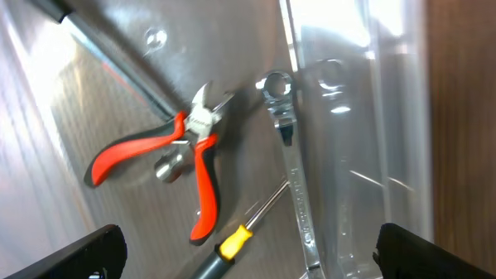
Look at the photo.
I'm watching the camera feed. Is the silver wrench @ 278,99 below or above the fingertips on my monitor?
above
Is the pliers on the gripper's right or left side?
left
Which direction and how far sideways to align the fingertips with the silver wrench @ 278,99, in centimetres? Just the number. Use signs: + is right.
2.0
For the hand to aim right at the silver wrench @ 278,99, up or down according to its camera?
up
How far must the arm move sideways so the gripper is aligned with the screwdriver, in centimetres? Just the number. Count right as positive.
-1.9
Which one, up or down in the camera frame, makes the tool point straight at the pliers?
up
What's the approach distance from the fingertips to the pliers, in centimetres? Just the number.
8.4
